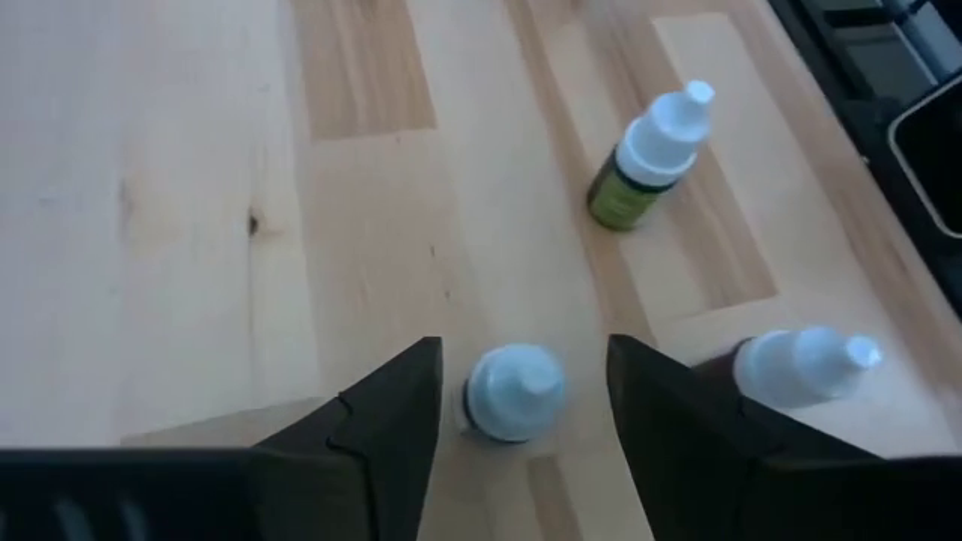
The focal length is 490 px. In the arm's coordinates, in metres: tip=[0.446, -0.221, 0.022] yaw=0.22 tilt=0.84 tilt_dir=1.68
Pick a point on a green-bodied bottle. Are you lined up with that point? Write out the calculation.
Green-bodied bottle: pixel (648, 163)
Going straight down, the gripper lands at: (529, 359)
Error right in the image ≈ 0.027 m
Error up in the image ≈ 0.044 m
Image right, in the arm's axes = (cos(yaw), sin(yaw)) = (cos(0.22), sin(0.22)) = (0.976, 0.218)
Image up, in the arm's axes = (-sin(yaw), cos(yaw)) = (-0.218, 0.976)
Move = error right × image right + error up × image up = 0.027 × (0.976, 0.218) + 0.044 × (-0.218, 0.976) = (0.017, 0.049) m
New position = tip + move = (0.446, -0.221) + (0.017, 0.049) = (0.463, -0.172) m
Distance to move = √(0.017² + 0.049²) = 0.052 m
Lined up (within 0.02 m)? 0.052 ≥ 0.02, so no
